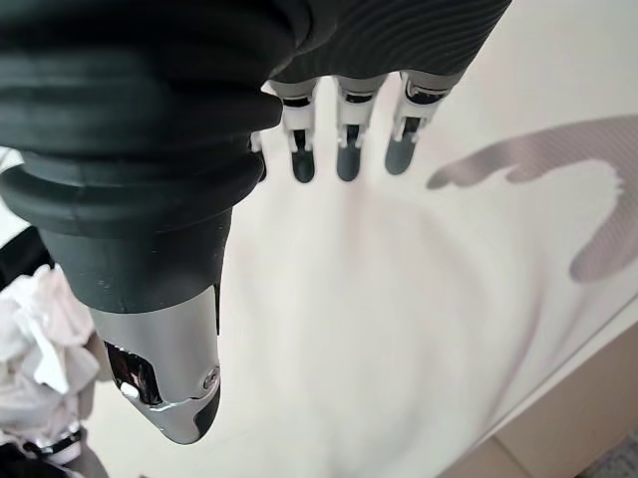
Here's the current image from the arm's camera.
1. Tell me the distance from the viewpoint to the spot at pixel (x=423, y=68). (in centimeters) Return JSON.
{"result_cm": 9.4}
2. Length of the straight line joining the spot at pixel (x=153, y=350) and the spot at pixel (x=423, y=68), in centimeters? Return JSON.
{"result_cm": 10.5}
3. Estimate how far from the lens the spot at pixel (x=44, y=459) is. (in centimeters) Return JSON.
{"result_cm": 27.5}
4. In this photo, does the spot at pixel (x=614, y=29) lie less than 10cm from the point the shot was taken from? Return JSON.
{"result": false}
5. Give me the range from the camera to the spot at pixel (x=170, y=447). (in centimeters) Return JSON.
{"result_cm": 26.5}
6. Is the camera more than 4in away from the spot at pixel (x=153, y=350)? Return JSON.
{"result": false}
